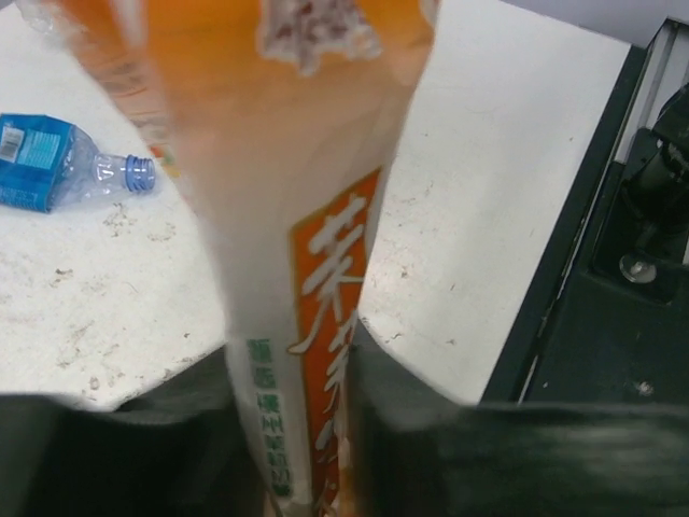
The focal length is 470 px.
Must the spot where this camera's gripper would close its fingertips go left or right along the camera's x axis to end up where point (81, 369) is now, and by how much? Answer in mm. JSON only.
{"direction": "left", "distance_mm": 192}

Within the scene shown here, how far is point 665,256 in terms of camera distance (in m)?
0.42

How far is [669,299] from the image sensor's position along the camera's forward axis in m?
0.40

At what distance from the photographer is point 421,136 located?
488 mm

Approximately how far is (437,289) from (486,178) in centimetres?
13.6

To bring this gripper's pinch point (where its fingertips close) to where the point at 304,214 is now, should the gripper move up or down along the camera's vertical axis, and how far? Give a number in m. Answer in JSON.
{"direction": "up", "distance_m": 0.024}

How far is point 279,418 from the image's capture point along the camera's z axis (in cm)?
7.7

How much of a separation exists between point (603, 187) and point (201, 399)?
1.586 feet

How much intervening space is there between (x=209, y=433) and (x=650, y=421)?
0.05m

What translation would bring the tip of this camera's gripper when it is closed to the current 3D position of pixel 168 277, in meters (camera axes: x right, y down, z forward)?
(-0.140, -0.003, 0.244)

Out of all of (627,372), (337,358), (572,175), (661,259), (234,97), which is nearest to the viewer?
(234,97)

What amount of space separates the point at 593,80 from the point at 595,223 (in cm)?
21.1

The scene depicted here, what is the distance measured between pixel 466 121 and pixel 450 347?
0.26m

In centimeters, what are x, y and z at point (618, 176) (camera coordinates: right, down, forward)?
(26.9, -8.1, 46.8)

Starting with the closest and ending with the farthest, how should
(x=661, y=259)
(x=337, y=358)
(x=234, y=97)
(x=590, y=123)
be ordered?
(x=234, y=97)
(x=337, y=358)
(x=661, y=259)
(x=590, y=123)

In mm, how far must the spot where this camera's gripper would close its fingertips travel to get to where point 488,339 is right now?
268

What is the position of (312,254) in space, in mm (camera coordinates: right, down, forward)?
(-4, 0, 61)

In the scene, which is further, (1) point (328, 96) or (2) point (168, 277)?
(2) point (168, 277)

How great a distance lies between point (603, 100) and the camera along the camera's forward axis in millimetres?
530

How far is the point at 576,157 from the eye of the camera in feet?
1.59

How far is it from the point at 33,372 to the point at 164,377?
0.333 ft

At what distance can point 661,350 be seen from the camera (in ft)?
1.25

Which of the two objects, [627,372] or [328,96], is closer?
[328,96]

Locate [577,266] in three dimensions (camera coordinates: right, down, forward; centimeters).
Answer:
(20.5, 0.7, 41.7)

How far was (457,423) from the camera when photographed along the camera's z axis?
1.29 inches

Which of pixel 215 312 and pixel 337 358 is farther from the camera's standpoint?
pixel 215 312

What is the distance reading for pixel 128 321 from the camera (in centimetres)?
37.1
